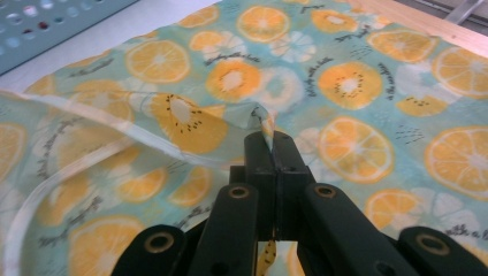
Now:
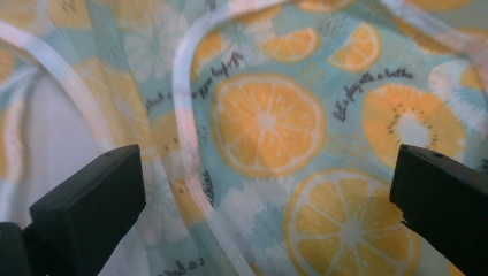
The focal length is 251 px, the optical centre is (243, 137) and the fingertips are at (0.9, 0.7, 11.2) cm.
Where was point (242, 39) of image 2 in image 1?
[104, 184]
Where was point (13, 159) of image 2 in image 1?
out of view
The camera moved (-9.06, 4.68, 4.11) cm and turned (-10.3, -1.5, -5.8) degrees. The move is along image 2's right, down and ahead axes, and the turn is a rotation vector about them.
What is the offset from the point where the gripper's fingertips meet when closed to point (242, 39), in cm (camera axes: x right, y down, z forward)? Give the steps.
Same point in image 1: (104, 184)
Lens distortion: small
Corrected for the turn = (104, 184) rotated by (10.3, 1.5, 5.8) degrees = (112, 125)
Shift in x = 112 − 242 = -130 px
Pixels from centre = 112 − 243 = -131 px
Depth = (focal length × move right − pixels from centre × move ahead) ÷ shift = (251 × (-9.06) − (-131) × 4.11) ÷ (-130) = (-2274.06 − (-538.41)) ÷ (-130) = -1735.65 ÷ (-130) = 13.4 cm
Right of the camera = (x − centre x) × depth ÷ focal length = (242 − 243) × 13.4 ÷ 251 = -0.1 cm
Down from the camera = (y − centre y) × depth ÷ focal length = (39 − 137) × 13.4 ÷ 251 = -5.2 cm
From the fingertips = (right, down, depth) − fingertips = (-0.1, -5.2, 13.4) − (0.9, 0.7, 11.2) = (-1.0, -5.9, 2.2) cm
Between the fingers? no
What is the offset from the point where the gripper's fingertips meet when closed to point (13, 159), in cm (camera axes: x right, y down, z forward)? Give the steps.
Same point in image 1: out of view, so can't triangulate
Estimated depth ≈ 12.1 cm
Right of the camera = (x − centre x) × depth ÷ focal length = (13 − 243) × 12.1 ÷ 251 = -11.1 cm
Down from the camera = (y − centre y) × depth ÷ focal length = (159 − 137) × 12.1 ÷ 251 = 1.1 cm
From the fingertips = (right, down, depth) − fingertips = (-11.1, 1.1, 12.1) − (0.9, 0.7, 11.2) = (-12.0, 0.4, 0.9) cm
Between the fingers? no
